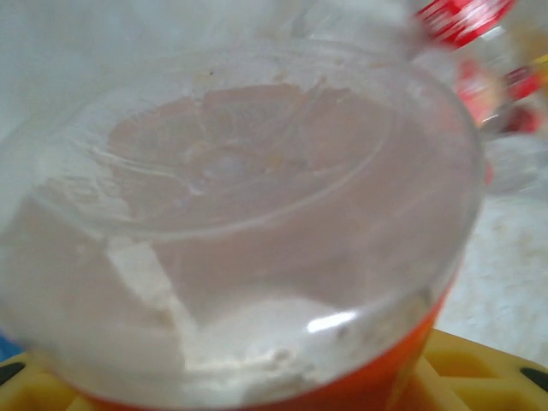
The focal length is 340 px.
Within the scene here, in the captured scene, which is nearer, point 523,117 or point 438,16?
point 438,16

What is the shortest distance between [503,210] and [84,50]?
1.299 feet

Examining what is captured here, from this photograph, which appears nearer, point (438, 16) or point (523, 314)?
point (438, 16)

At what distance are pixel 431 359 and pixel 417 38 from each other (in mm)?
305

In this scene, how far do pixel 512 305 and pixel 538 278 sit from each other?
49 mm

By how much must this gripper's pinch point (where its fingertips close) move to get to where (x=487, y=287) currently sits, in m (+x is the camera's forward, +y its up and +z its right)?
(0.244, -0.046, 0.221)

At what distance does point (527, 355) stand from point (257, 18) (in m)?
0.43

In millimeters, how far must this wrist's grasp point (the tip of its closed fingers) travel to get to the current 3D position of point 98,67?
198

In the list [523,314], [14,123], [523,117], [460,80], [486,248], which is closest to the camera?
[14,123]

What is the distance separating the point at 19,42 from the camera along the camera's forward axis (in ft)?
0.63

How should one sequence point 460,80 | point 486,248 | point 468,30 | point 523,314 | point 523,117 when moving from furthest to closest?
1. point 523,314
2. point 486,248
3. point 523,117
4. point 468,30
5. point 460,80

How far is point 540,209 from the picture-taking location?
1.209 feet

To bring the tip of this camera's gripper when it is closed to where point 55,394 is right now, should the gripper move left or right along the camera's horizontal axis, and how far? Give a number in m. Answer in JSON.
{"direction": "left", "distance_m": 0.038}

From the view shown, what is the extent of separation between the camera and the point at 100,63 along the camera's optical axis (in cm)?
20.8

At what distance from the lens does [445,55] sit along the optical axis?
298 millimetres

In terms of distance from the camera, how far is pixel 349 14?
274 millimetres

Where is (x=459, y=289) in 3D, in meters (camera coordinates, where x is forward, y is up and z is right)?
(0.324, -0.079, 0.185)

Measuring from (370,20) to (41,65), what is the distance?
24.8 centimetres

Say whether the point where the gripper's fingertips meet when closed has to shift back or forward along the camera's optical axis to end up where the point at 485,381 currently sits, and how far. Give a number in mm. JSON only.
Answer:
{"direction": "back", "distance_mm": 35}

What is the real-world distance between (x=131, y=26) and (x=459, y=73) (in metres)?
0.23

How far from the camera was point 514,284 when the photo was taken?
1.158 ft

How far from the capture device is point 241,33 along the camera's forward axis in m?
0.24

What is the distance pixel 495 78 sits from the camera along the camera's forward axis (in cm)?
25.4

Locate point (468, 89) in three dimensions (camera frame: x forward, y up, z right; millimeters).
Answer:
(239, 85, 144)

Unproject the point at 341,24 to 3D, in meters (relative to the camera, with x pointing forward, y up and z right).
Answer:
(0.271, 0.149, 0.059)

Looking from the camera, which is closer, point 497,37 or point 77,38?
point 77,38

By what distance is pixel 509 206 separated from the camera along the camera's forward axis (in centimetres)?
35.0
